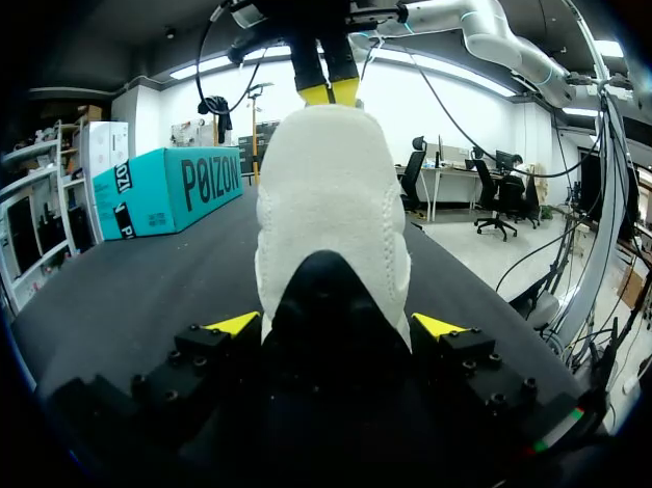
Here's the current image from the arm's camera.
Could you estimate how much farther pixel (x=425, y=64) is from the camera than pixel (x=393, y=212)?

2.16 metres

Estimate the distance between the camera and pixel (x=487, y=194).

2.07 metres

depth of pixel (x=186, y=119)

2.64 metres

Which sits closer to the camera, pixel (x=358, y=136) or pixel (x=495, y=147), in this frame?

pixel (x=358, y=136)

How far off is pixel (x=453, y=282) from whoever took this picture?

0.17 metres

Estimate the real-world distance between pixel (x=453, y=282) and pixel (x=358, y=136).

0.17 metres

Work out how far pixel (x=495, y=147) is from pixel (x=186, y=119).

5.52 metres

I'd like to know the distance between pixel (x=487, y=194) and pixel (x=425, y=64).

2.20 metres

